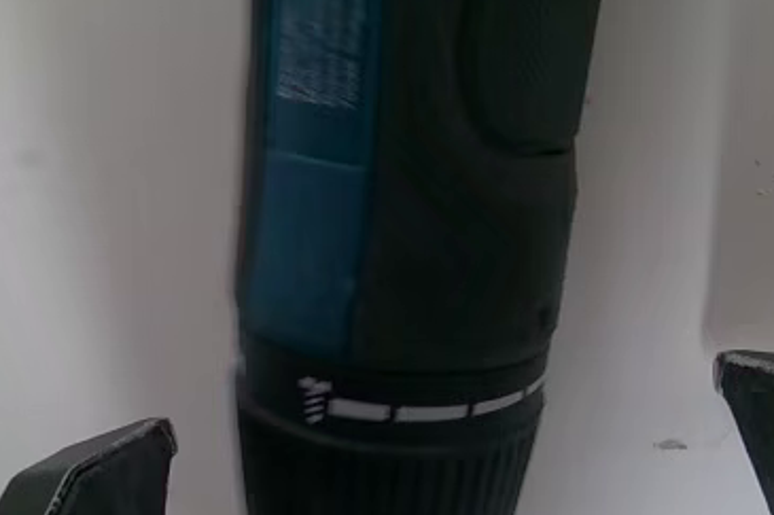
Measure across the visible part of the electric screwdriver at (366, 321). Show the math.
Real span ≈ 3.6 cm
Endpoints: (239, 315), (555, 330)
Span in pixels = sqrt((555 - 239)^2 + (330 - 315)^2) = 316 px
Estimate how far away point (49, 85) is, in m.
0.122
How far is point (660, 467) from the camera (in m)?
0.112
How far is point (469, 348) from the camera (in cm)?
8.9
